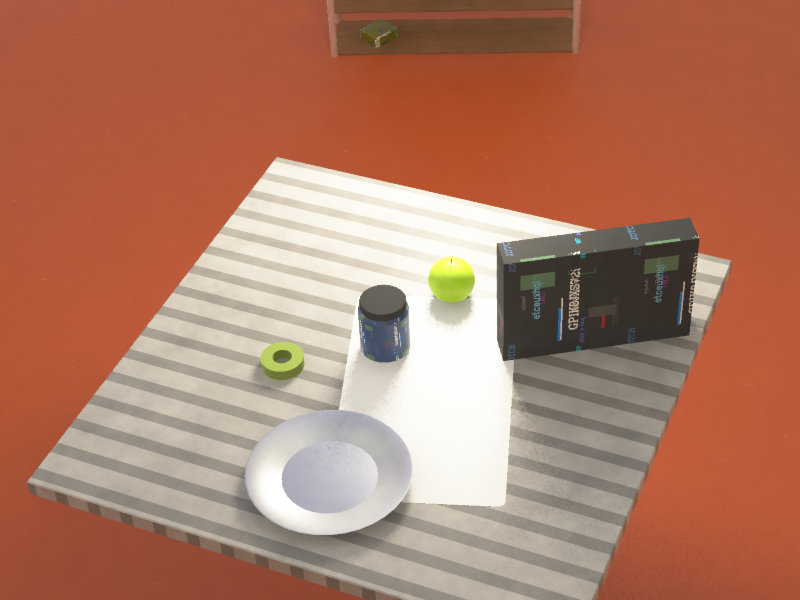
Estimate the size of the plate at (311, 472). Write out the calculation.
Real size ≈ 25.3 cm
Edges: (245, 472), (412, 472)
Size in the image = 412 - 245 = 167 px
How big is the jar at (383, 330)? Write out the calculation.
Real size ≈ 12.5 cm
Edges: (382, 285), (385, 362)
Size in the image = √((385 - 382)² + (362 - 285)²) = 77 px
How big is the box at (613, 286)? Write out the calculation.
Real size ≈ 32.0 cm
Edges: (497, 302), (695, 276)
Size in the image = √((695 - 497)² + (302 - 276)²) = 200 px
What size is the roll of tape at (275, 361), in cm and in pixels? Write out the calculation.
Real size ≈ 6.8 cm
Edges: (261, 361), (303, 361)
Size in the image = 303 - 261 = 42 px
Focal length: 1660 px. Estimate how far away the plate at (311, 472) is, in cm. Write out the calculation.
Depth = focal length · real size / size in the image = 1660 · 25.3 / 167 = 251.5 cm
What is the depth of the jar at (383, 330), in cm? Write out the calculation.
Depth = focal length · real size / size in the image = 1660 · 12.5 / 77 = 269.5 cm
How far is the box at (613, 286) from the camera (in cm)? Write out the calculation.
Depth = focal length · real size / size in the image = 1660 · 32.0 / 200 = 265.6 cm
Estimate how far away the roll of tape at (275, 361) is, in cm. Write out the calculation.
Depth = focal length · real size / size in the image = 1660 · 6.8 / 42 = 268.8 cm
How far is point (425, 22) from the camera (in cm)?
477.7
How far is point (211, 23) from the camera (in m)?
4.83
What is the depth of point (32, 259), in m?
4.06
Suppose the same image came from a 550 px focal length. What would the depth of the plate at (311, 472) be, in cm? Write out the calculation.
Depth = focal length · real size / size in the image = 550 · 25.3 / 167 = 83.3 cm
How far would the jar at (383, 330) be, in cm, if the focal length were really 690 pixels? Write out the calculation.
Depth = focal length · real size / size in the image = 690 · 12.5 / 77 = 112.0 cm
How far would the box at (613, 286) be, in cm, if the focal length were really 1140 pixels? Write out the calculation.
Depth = focal length · real size / size in the image = 1140 · 32.0 / 200 = 182.4 cm
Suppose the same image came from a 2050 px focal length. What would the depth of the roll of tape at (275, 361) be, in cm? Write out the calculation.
Depth = focal length · real size / size in the image = 2050 · 6.8 / 42 = 331.9 cm
